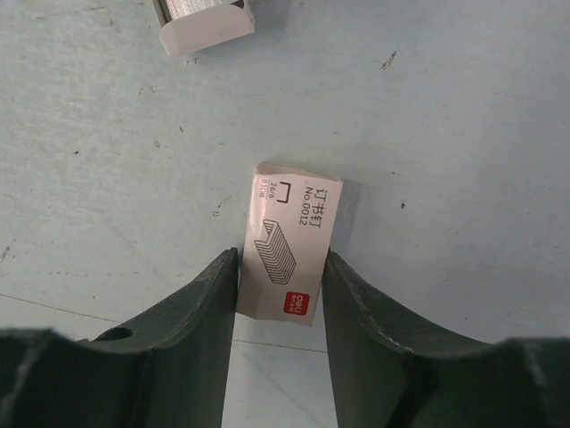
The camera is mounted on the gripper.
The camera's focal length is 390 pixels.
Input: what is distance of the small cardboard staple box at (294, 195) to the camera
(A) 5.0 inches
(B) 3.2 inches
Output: A
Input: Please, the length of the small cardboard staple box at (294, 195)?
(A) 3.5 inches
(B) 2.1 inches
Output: B
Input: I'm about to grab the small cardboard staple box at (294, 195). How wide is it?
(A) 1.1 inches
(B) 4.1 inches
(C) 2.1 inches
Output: A
